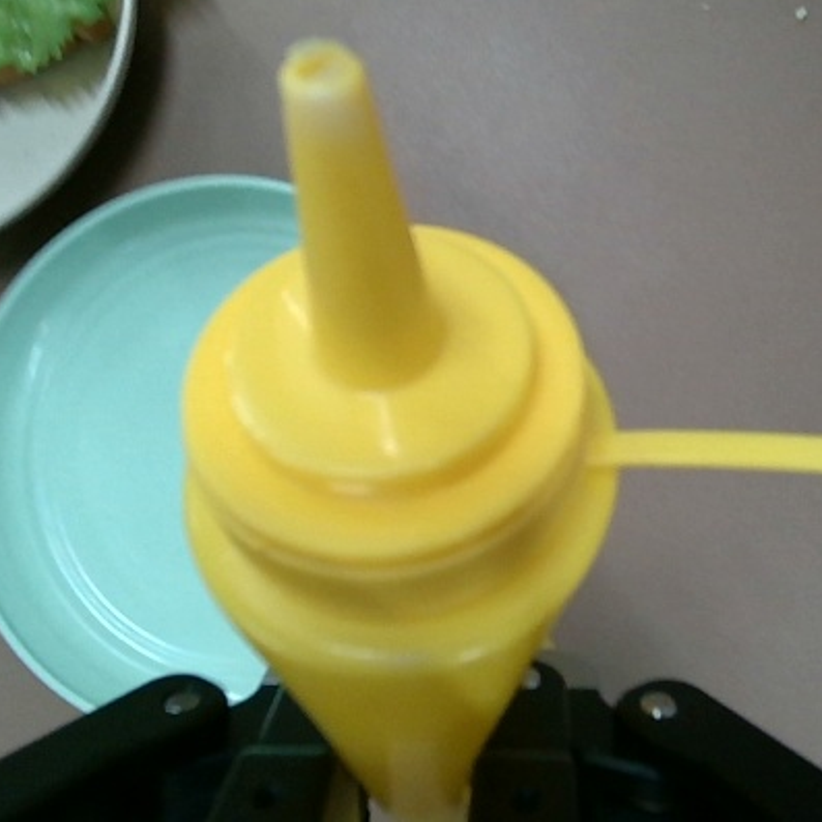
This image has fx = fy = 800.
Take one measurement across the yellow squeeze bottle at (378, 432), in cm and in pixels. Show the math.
Physical size ≈ 4.3 cm
Edges: (201, 571), (555, 294)
Apparent size = √((555 − 201)² + (571 − 294)²) = 449 px
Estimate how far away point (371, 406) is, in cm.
6.6
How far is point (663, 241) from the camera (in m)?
0.297
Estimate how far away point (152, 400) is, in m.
0.304
